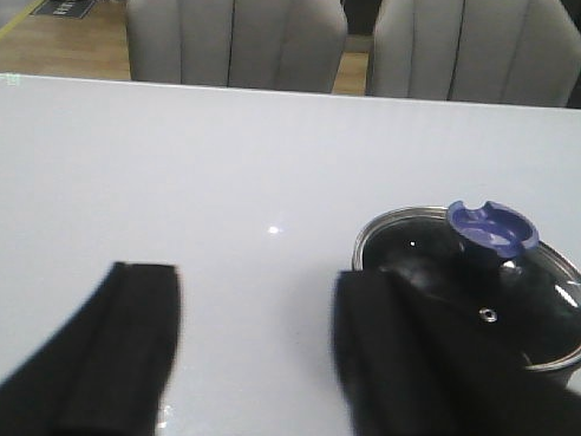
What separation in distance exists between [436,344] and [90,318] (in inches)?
2.28

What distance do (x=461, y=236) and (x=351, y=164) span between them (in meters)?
0.354

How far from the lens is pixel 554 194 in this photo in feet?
2.423

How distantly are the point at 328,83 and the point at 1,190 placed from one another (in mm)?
831

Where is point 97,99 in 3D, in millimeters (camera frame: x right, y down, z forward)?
(-274, -167, 802)

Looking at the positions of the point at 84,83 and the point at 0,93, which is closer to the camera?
the point at 0,93

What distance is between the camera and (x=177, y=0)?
1.232 metres

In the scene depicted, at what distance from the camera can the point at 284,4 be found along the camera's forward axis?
1.276 metres

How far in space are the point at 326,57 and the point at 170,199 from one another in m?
0.741

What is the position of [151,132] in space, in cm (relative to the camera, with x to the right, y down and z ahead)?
(-18.1, -11.1, 74.2)

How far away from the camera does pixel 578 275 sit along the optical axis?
45.1 cm

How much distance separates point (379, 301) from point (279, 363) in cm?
36.2

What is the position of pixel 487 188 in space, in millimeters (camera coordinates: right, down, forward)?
(242, -37, 730)

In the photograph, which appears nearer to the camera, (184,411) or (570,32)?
(184,411)

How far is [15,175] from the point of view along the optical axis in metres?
0.626

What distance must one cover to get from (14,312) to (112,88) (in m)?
0.460

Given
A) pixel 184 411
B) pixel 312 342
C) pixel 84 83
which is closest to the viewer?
pixel 184 411

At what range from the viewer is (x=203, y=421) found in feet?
1.358

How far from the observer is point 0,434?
0.243 ft

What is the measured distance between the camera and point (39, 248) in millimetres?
534

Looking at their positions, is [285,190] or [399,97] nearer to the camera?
[285,190]

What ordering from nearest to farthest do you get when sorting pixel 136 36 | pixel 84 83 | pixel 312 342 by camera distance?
pixel 312 342 → pixel 84 83 → pixel 136 36

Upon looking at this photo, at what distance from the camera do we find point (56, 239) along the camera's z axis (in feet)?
1.797
